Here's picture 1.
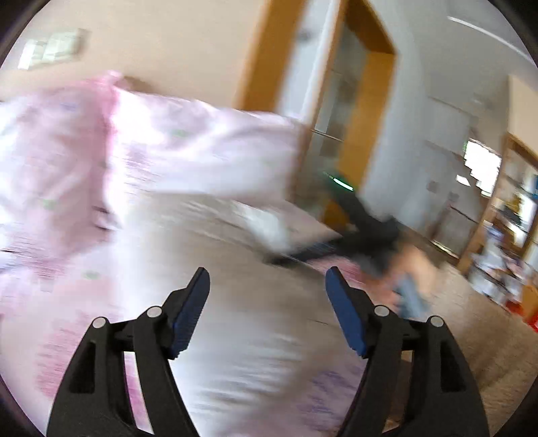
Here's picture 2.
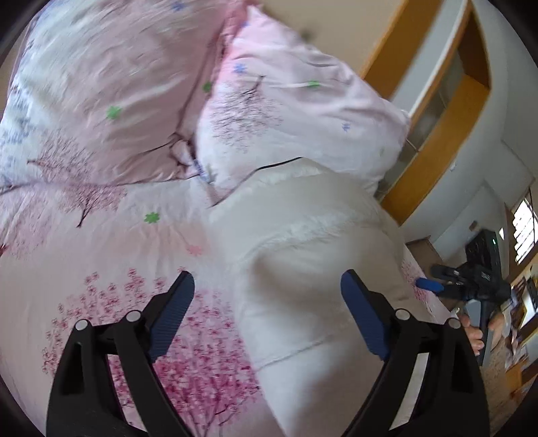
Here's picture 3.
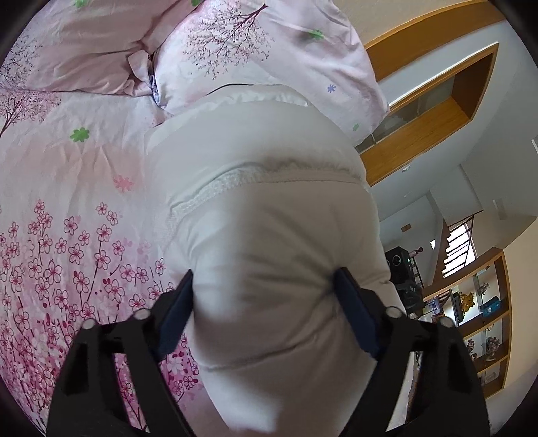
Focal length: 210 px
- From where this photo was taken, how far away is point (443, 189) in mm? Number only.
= 3146
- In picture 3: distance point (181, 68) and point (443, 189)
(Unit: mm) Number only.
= 4808
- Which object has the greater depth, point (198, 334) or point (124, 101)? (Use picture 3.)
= point (124, 101)
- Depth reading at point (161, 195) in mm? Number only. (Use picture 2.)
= 298
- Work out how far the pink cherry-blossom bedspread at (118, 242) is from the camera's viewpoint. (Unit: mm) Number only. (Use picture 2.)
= 210
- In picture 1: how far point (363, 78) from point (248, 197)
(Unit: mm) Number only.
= 1638
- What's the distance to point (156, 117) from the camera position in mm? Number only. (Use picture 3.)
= 225
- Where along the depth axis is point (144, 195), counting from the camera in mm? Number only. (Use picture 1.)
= 364
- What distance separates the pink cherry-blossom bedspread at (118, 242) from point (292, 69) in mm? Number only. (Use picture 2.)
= 363
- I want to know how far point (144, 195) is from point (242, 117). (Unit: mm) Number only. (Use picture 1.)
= 281
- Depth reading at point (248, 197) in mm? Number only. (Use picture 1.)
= 504
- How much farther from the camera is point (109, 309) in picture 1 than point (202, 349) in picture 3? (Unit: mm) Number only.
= 150
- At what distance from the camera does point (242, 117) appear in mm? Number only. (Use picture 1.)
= 441
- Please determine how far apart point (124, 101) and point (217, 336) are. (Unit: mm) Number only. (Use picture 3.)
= 292
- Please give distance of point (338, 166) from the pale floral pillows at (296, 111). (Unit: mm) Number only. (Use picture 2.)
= 145
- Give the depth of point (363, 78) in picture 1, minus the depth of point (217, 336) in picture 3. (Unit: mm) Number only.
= 1223
